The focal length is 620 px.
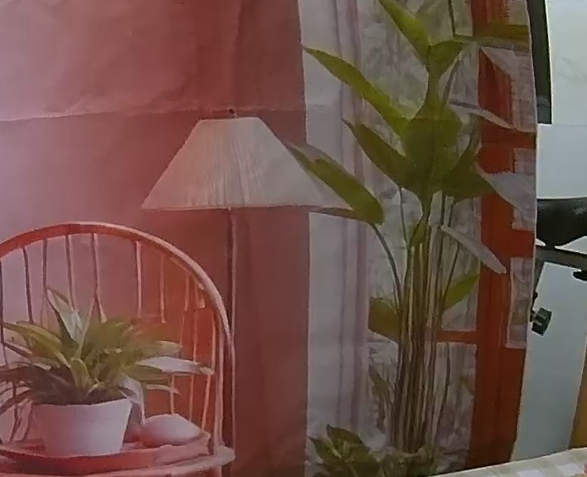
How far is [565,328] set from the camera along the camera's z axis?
1273 mm

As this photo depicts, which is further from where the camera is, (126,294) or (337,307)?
(337,307)

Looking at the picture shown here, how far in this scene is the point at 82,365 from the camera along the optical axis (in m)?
0.801

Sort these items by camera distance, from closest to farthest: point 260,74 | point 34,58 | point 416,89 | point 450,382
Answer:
point 34,58 → point 260,74 → point 416,89 → point 450,382

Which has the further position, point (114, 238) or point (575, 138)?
point (575, 138)

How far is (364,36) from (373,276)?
0.344 m

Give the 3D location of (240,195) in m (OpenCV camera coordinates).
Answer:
(-0.070, -0.058, 0.831)

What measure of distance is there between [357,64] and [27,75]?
44.2 centimetres

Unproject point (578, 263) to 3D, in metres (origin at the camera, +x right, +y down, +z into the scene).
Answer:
(0.570, 0.025, 1.148)

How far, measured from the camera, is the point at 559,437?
52.58 inches

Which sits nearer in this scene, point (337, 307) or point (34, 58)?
point (34, 58)

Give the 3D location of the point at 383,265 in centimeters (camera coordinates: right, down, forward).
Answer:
(13.1, 3.7, 90.0)

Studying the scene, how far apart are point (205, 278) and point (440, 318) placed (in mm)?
367

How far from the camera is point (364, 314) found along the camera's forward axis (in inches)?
35.55

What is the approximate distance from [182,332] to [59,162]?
0.285 meters

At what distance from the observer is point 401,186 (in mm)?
893

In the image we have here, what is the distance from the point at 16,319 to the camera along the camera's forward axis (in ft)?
2.519

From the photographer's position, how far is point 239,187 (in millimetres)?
828

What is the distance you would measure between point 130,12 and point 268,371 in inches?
20.95

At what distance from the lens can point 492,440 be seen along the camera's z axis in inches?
38.59

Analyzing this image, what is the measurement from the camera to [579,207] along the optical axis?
3.595 ft

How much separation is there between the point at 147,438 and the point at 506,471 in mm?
511

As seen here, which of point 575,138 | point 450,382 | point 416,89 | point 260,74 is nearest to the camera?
point 260,74
